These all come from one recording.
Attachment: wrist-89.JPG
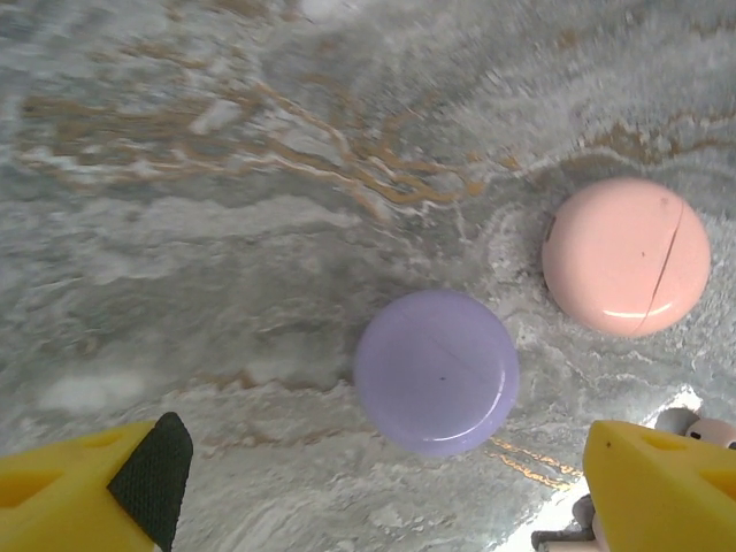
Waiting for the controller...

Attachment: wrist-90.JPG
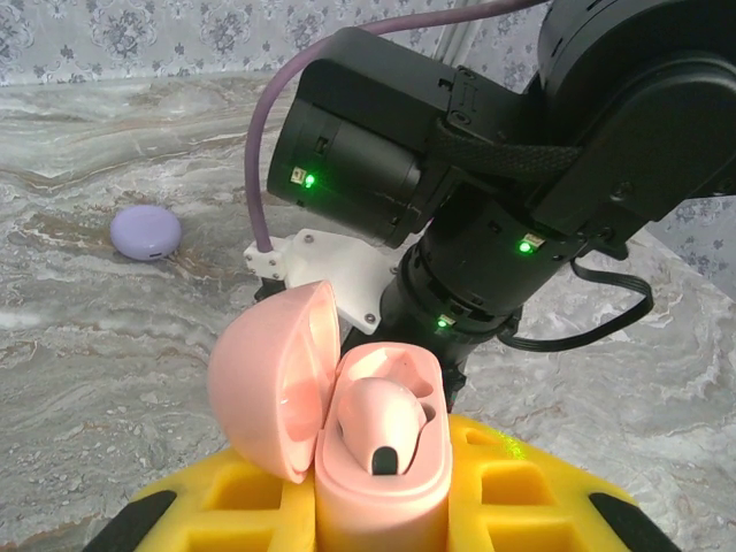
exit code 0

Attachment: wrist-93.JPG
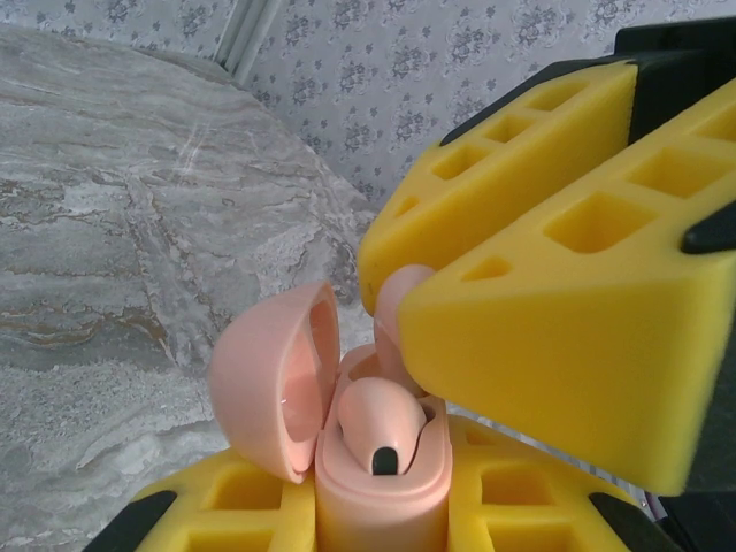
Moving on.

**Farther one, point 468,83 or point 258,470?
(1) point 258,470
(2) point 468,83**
2

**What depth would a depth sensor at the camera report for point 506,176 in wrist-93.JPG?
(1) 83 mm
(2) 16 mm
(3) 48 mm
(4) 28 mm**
1

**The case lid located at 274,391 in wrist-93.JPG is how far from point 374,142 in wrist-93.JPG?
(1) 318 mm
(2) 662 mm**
2

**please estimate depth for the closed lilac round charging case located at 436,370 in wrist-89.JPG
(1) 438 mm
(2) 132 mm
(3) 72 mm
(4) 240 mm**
2

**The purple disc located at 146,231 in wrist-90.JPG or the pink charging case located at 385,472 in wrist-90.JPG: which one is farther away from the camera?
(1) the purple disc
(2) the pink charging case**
1

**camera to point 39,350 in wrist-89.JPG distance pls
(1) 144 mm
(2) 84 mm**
1

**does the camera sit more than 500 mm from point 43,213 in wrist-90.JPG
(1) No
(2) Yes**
1

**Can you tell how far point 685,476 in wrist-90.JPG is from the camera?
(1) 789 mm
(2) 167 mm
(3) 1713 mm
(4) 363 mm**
4

